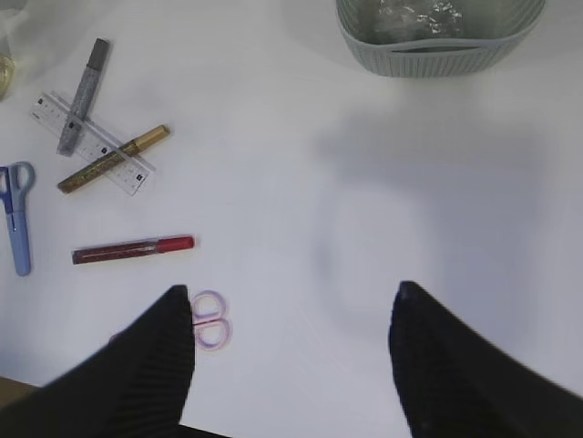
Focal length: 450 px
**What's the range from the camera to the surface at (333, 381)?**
39.3 cm.

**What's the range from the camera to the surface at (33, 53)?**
51.8 cm.

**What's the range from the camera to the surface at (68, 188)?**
47.3 cm.

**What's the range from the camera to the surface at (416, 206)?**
39.6 cm.

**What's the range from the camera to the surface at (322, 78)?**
43.2 cm.

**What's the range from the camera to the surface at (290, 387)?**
40.1 cm.

